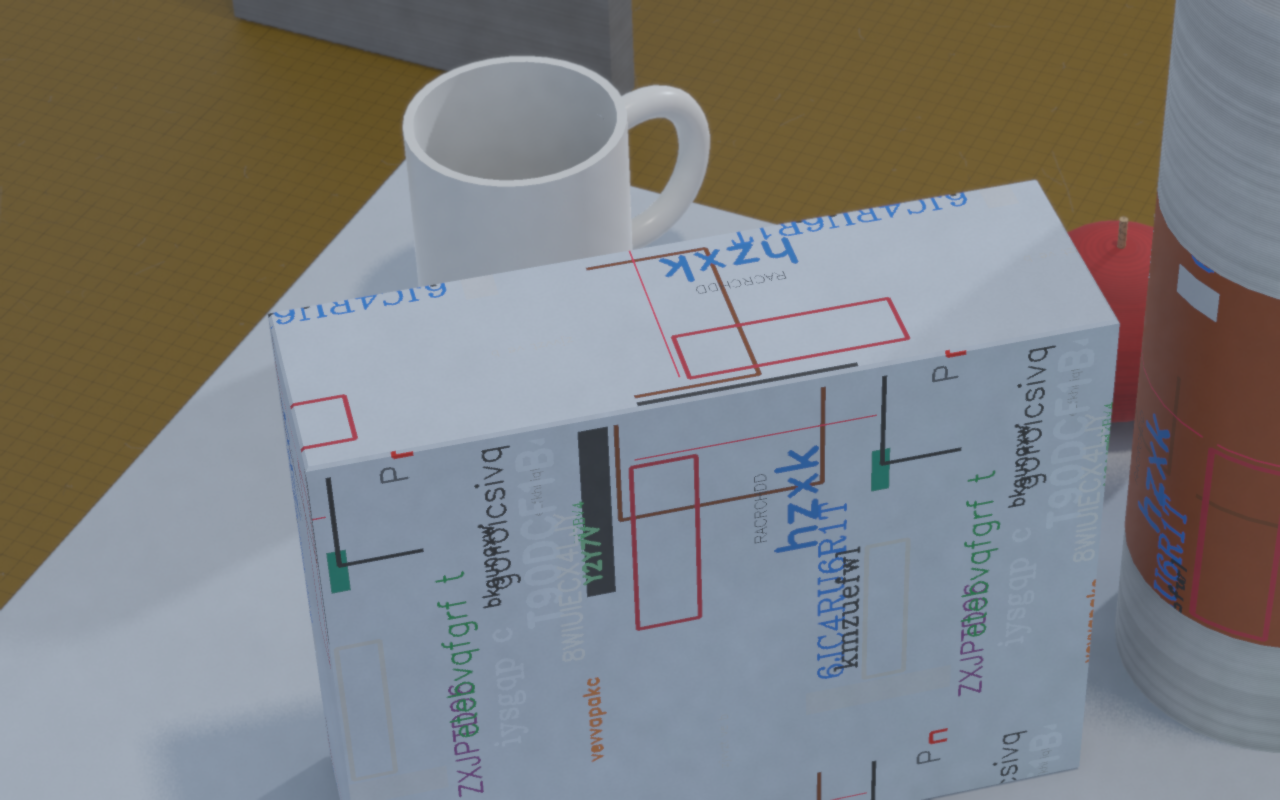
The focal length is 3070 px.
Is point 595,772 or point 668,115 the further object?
point 668,115

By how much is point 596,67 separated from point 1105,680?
1.58m

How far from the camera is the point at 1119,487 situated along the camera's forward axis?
91.9cm

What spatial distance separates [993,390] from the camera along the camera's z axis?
2.416 feet

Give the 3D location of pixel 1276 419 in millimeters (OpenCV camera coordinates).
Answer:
(158, 5, 762)

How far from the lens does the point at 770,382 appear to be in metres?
0.72

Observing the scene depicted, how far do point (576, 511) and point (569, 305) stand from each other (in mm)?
51

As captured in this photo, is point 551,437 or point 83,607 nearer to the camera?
point 551,437

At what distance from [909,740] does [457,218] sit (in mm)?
220

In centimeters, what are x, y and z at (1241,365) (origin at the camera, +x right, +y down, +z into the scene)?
(14.8, -0.9, 75.7)

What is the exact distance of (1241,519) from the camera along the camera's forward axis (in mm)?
787

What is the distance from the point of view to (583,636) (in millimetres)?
756

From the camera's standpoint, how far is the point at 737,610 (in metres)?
0.76

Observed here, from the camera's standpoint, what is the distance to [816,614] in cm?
77.1

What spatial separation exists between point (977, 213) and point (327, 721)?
22.2 cm

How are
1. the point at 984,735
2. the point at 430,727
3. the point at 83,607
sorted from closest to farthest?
the point at 430,727 → the point at 984,735 → the point at 83,607

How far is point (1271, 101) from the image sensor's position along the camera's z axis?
707mm

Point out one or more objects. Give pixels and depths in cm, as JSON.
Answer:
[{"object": "mug", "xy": [530, 141], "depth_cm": 97.4}]
